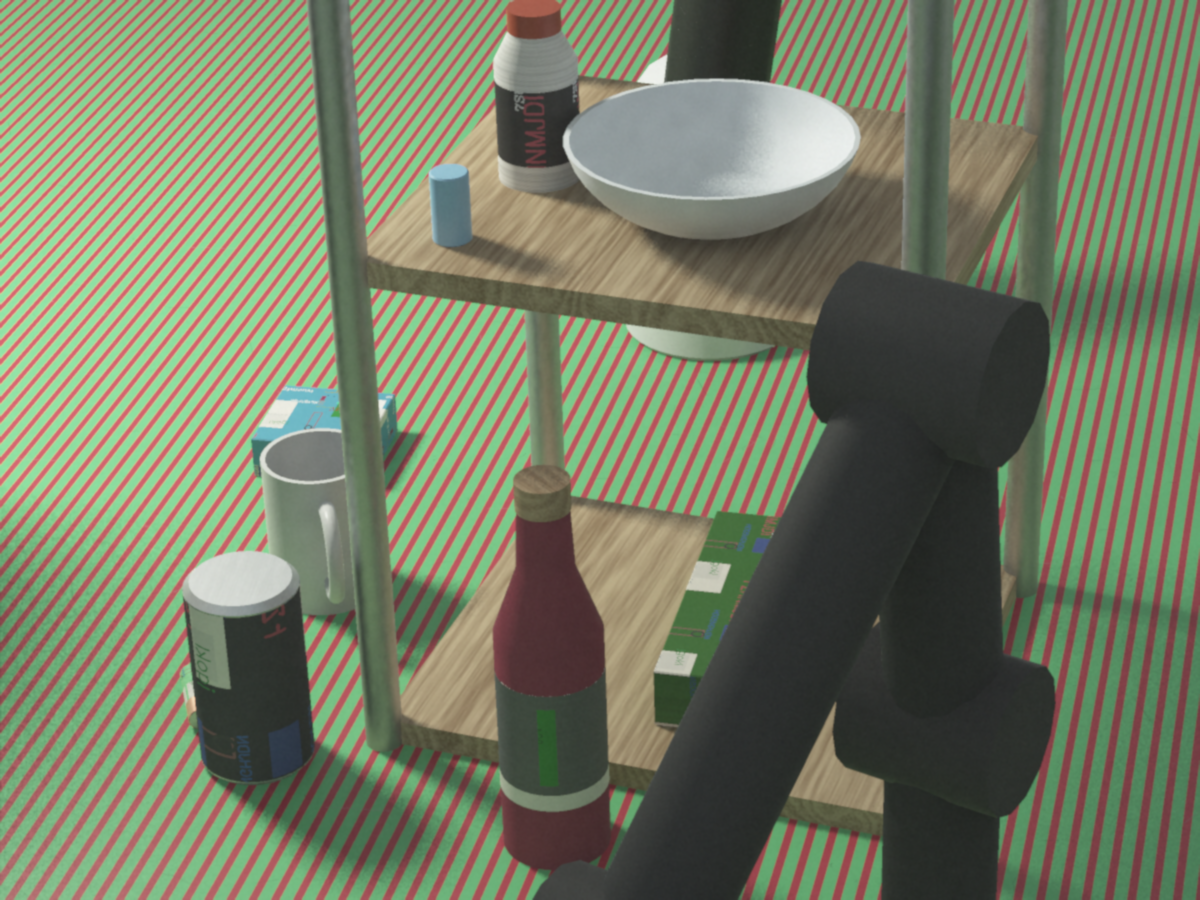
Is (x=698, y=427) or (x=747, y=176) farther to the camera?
(x=698, y=427)

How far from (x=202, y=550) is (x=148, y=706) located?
17.8 cm

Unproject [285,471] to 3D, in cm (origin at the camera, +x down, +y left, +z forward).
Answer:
(1.4, 19.8, 190.0)

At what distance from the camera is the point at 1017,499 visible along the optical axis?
184.7 cm

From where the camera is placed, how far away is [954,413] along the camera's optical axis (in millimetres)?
1269

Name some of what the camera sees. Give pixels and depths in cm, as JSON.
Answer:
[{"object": "mug", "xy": [310, 516], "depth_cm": 185.1}, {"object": "bowl", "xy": [712, 155], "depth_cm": 169.1}]

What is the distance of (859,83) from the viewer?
2.60m

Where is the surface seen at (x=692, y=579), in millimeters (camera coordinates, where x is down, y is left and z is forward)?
(78, -56, 1811)

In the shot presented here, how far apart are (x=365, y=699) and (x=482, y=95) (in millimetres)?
967

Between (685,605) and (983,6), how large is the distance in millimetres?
1121

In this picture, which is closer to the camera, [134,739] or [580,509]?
[134,739]

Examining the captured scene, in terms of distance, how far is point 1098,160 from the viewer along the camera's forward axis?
2447mm

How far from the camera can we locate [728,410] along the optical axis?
82.70 inches

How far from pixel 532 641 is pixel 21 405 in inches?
26.72

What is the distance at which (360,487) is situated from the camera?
1.67 m

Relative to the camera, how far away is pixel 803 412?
209.5cm

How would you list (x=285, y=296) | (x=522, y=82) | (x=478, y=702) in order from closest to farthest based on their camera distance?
(x=522, y=82) < (x=478, y=702) < (x=285, y=296)

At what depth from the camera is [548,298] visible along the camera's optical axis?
1.58m
